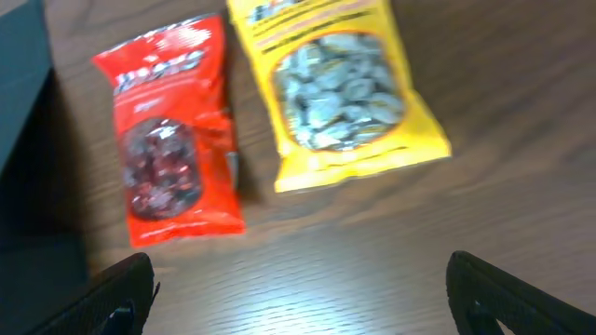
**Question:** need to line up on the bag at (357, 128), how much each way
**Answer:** Right: 4 cm, then up: 1 cm

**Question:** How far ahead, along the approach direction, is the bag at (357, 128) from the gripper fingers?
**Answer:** 12 cm

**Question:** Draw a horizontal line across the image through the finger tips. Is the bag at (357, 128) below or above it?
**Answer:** Above

